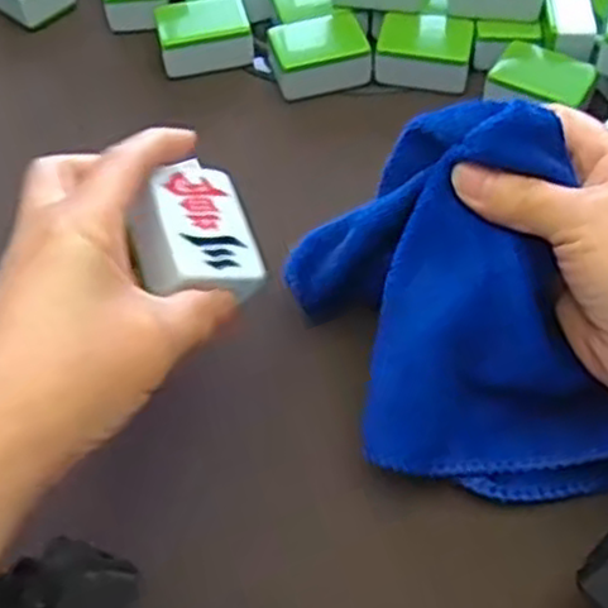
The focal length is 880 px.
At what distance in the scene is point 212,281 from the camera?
1.041 ft

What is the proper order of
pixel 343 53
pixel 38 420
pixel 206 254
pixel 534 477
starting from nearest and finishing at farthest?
pixel 38 420, pixel 206 254, pixel 534 477, pixel 343 53

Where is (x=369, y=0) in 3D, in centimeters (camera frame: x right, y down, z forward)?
(3.8, -17.4, 49.9)

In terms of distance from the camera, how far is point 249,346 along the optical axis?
1.277 feet

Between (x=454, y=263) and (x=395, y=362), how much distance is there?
1.78 inches

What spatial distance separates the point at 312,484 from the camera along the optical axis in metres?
0.377

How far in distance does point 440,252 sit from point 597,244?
65 millimetres

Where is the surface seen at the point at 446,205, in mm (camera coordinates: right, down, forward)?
(56, -39, 344)

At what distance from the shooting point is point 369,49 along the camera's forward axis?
48.3 centimetres

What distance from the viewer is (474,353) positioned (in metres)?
0.339

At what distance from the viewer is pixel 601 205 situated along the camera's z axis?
30.8cm

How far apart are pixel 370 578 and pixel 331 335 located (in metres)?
0.102

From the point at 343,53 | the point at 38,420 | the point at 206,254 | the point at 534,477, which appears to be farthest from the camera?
the point at 343,53

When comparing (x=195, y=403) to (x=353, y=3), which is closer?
(x=195, y=403)

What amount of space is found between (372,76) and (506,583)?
0.281 meters

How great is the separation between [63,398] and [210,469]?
0.423 ft

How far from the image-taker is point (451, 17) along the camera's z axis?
0.497 meters

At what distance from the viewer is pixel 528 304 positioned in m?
0.331

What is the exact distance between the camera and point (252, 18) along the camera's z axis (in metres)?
0.524

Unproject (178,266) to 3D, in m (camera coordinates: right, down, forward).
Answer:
(-0.044, -0.014, 0.313)

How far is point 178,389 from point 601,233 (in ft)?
0.604

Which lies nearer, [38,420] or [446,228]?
[38,420]

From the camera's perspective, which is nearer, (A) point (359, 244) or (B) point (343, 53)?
(A) point (359, 244)
